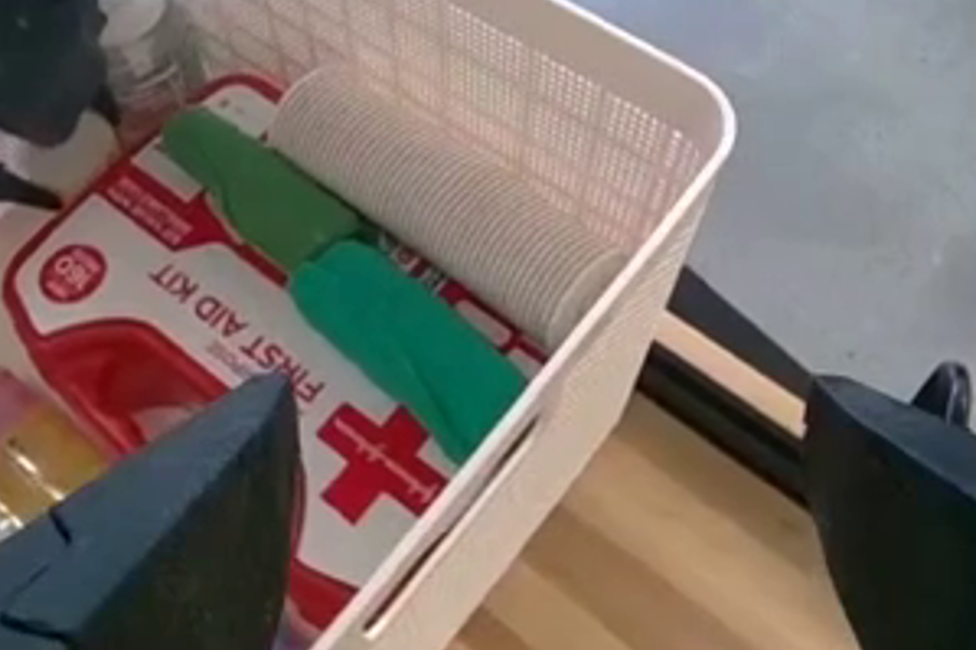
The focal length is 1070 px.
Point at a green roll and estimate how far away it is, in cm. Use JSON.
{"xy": [393, 328], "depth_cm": 41.9}
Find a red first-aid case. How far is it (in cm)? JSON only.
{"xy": [155, 311], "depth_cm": 46.0}
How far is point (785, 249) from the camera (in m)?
1.524
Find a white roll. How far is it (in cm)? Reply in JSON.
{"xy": [452, 200], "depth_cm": 43.3}
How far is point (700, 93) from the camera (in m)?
0.338
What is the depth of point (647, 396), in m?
0.498
